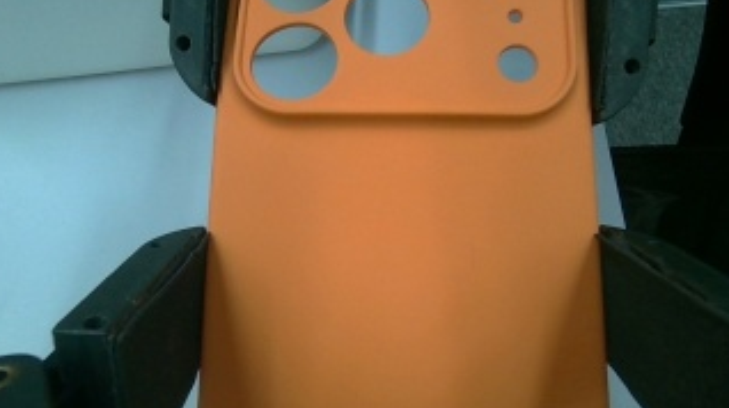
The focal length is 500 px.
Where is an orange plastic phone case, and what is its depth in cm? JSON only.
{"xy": [404, 363], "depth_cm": 9.5}
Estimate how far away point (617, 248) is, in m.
0.081
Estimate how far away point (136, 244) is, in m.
0.243
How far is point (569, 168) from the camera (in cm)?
9.8
